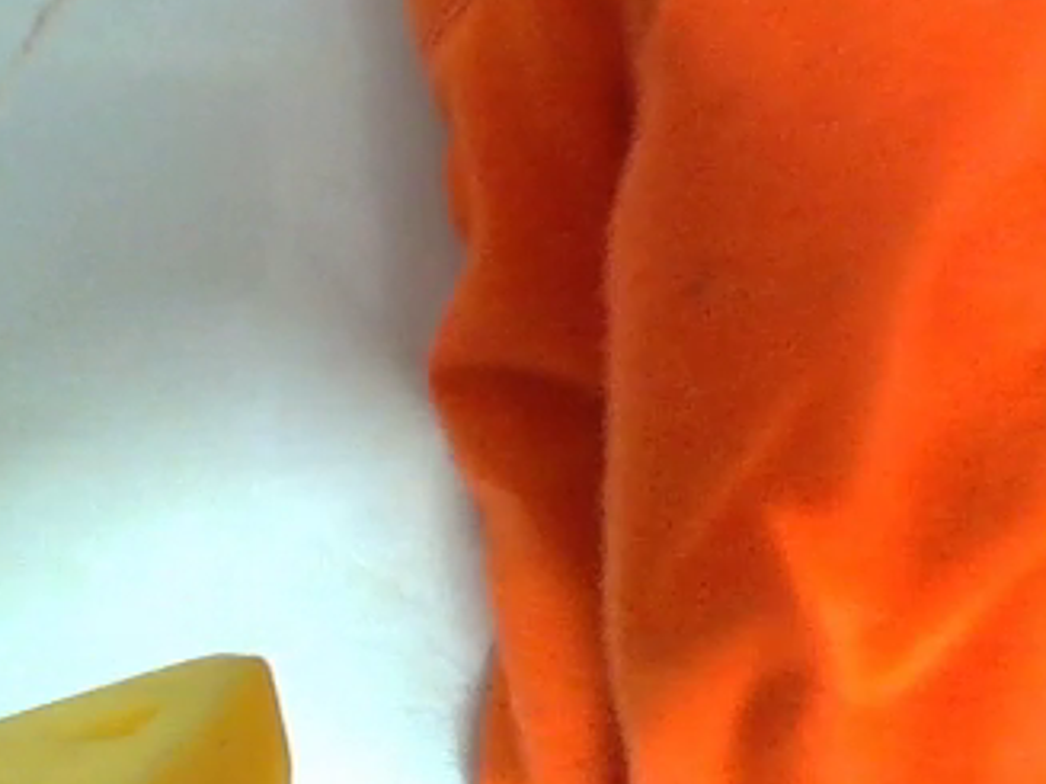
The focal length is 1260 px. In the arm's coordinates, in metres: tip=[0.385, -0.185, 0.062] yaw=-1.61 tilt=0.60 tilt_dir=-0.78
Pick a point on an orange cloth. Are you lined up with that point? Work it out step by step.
Orange cloth: pixel (804, 273)
Going straight down, the gripper lands at: (596, 646)
Offset right in the picture ~ 0.013 m
Offset up in the picture ~ 0.033 m
Picture right, in the arm's axes = (cos(yaw), sin(yaw)) = (cos(-1.61), sin(-1.61)) = (-0.039, -0.999)
Picture up, in the arm's axes = (-sin(yaw), cos(yaw)) = (0.999, -0.039)
Move = offset right * picture right + offset up * picture up = 0.013 * (-0.039, -0.999) + 0.033 * (0.999, -0.039) = (0.032, -0.014) m
New position = tip + move = (0.385, -0.185) + (0.032, -0.014) = (0.417, -0.199) m
Distance to move = sqrt(0.032**2 + (-0.014)**2) = 0.035 m
Lined up (within 0.02 m)? 0.035 >= 0.02, so no
